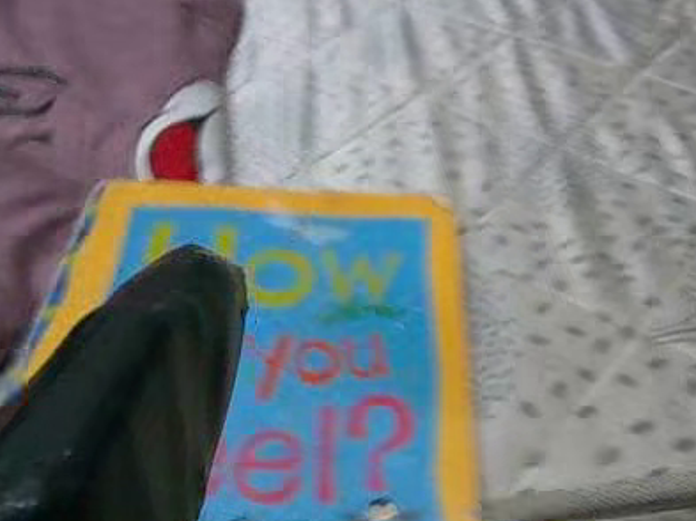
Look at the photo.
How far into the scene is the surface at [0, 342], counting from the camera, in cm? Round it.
31cm
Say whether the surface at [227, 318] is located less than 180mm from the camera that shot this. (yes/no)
yes
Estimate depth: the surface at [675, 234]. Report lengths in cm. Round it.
33cm
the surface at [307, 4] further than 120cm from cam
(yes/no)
no
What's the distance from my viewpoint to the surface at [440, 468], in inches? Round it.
10in
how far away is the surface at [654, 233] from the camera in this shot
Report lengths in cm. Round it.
34cm
